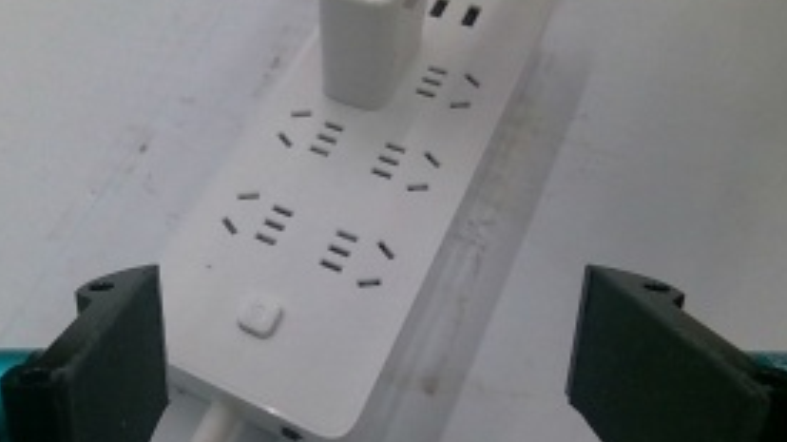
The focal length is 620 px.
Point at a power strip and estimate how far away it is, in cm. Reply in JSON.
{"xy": [357, 201], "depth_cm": 21.8}
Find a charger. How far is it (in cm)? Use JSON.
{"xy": [369, 29], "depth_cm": 20.8}
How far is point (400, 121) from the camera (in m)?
0.234
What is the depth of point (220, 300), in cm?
20.1
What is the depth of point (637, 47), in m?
0.286
